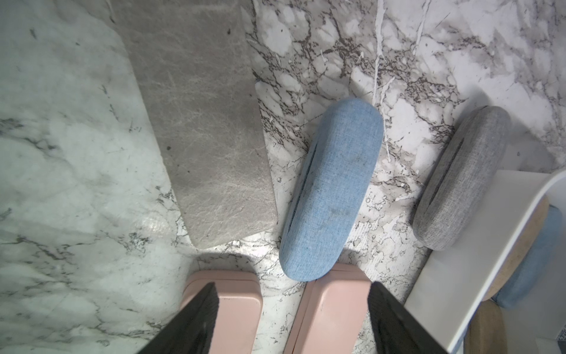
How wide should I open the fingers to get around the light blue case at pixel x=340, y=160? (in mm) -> Something like 60 millimetres.
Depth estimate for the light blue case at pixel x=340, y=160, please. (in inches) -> Roughly 6.1 inches from the viewpoint.
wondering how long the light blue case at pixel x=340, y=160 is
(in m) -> My estimate is 0.152 metres.
